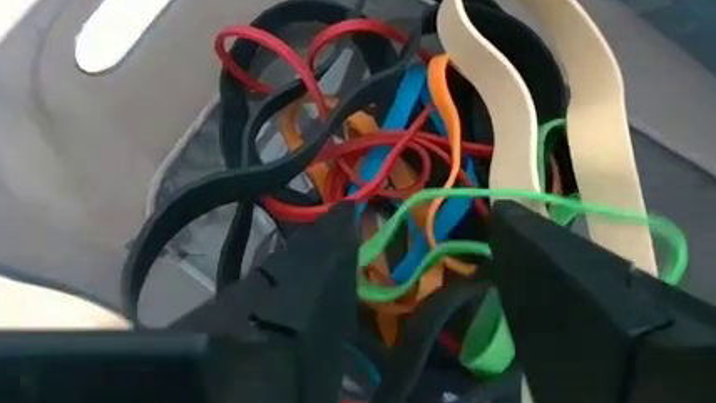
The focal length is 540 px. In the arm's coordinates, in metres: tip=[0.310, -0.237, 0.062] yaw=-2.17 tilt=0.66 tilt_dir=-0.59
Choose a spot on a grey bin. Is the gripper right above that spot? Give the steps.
Grey bin: at (24, 161)
Going straight down, the gripper lands at: (411, 238)
Offset right in the picture: about -0.086 m
Offset up in the picture: about 0.013 m
Picture right, in the arm's axes = (cos(yaw), sin(yaw)) = (cos(-2.17), sin(-2.17)) = (-0.564, -0.826)
Picture up, in the arm's axes = (-sin(yaw), cos(yaw)) = (0.826, -0.564)
Move = offset right * picture right + offset up * picture up = -0.086 * (-0.564, -0.826) + 0.013 * (0.826, -0.564) = (0.059, 0.064) m
Goal = tip + move = (0.310, -0.237) + (0.059, 0.064) = (0.369, -0.173) m
Length of the move = sqrt(0.059^2 + 0.064^2) = 0.087 m
Lined up (within 0.02 m)? 0.087 >= 0.02, so no
